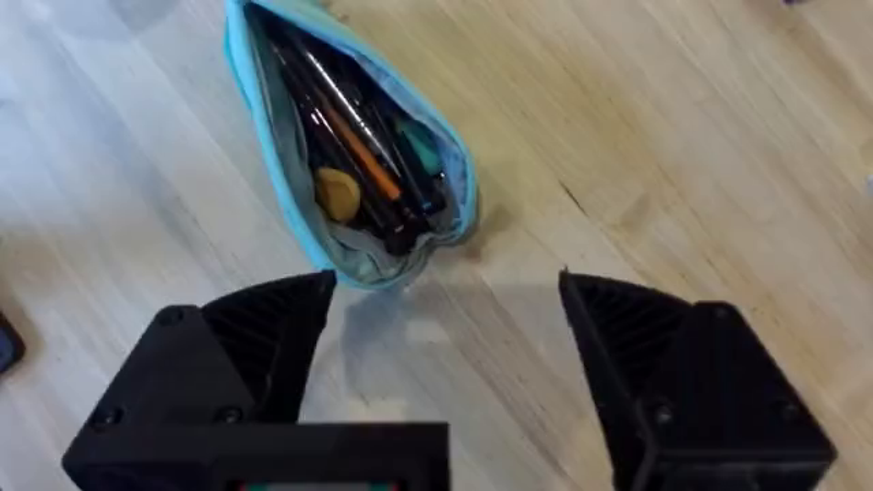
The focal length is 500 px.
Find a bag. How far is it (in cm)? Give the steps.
Location: (293, 220)
Endpoints: (269, 169), (405, 80)
Span in the image = sqrt((405 - 269)^2 + (169 - 80)^2) = 163 px
True span: about 9.0 cm
Distance from the camera = focal length * true span / span in the image = 500 * 9.0 / 163 = 27.6 cm
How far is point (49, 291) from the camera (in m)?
0.364
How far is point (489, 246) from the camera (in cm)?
36.6
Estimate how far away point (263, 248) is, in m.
0.367
